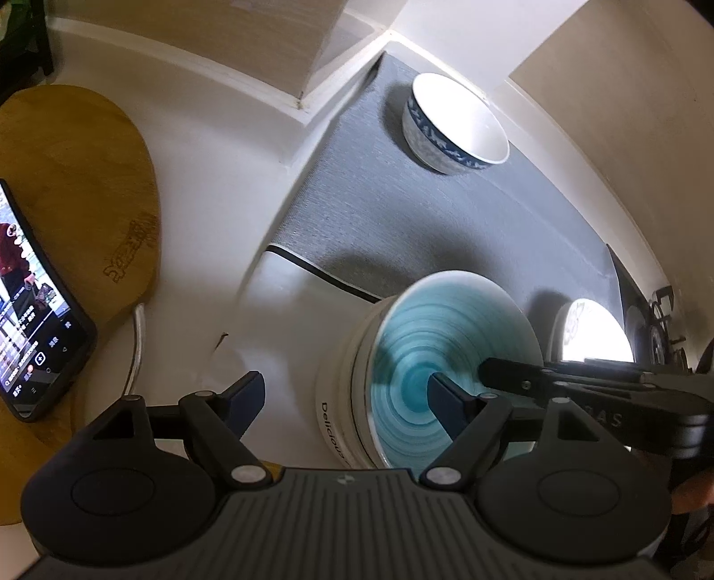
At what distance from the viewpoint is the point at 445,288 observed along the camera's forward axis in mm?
176

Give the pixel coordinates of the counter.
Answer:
(214, 267)

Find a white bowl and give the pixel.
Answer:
(339, 401)

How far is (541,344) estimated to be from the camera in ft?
1.01

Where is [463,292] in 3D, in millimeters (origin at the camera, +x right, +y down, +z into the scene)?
(65, -6, 180)

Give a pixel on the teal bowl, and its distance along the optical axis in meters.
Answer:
(450, 353), 0.204 meters

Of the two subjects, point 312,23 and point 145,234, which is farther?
point 145,234

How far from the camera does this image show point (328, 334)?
0.22 m

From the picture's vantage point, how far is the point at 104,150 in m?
0.18

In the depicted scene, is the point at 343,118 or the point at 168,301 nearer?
the point at 168,301

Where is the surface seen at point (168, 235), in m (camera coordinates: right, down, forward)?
(-0.119, -0.045, 0.199)

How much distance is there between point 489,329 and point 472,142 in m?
0.23

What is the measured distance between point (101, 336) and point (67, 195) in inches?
4.04

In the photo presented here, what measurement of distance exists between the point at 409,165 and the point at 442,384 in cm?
23.7

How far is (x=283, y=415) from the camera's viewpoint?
0.19 metres

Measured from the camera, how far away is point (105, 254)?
0.16 metres

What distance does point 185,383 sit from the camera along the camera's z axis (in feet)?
0.58

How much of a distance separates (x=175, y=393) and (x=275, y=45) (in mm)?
225

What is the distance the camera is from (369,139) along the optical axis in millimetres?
282

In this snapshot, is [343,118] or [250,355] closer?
[250,355]
